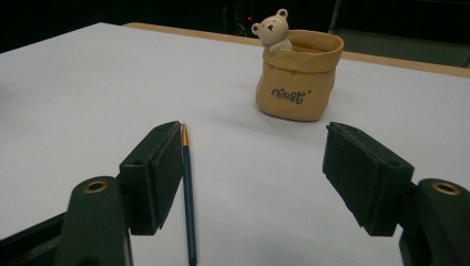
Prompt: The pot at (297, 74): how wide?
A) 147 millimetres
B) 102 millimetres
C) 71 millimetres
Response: C

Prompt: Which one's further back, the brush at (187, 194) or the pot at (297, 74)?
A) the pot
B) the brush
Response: A

